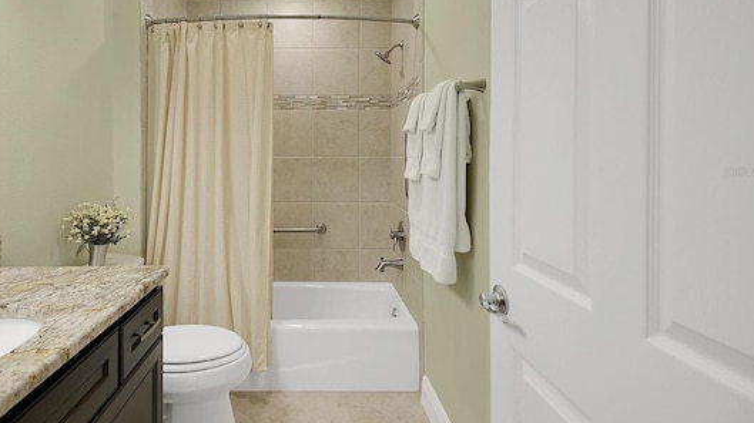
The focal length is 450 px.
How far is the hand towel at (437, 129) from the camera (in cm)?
165.3
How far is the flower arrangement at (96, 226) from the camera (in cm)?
188.2
